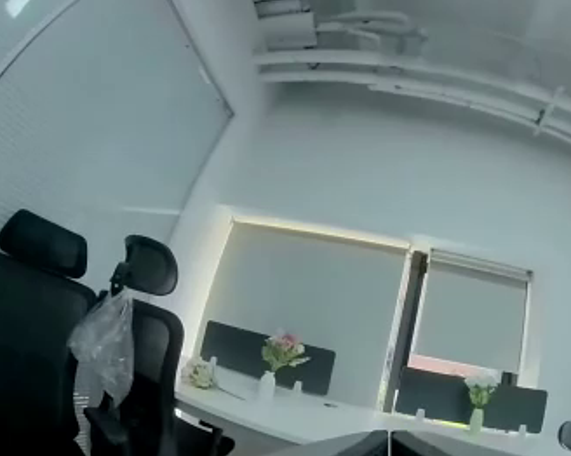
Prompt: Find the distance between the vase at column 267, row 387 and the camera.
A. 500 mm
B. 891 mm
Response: B

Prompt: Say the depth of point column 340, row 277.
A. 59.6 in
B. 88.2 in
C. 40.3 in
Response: A

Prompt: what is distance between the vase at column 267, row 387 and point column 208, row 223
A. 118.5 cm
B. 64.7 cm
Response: A

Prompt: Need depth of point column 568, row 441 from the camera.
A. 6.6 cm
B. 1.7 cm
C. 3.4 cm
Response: A

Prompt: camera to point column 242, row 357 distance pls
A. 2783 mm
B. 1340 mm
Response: B

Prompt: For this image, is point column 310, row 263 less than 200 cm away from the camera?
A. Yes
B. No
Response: A

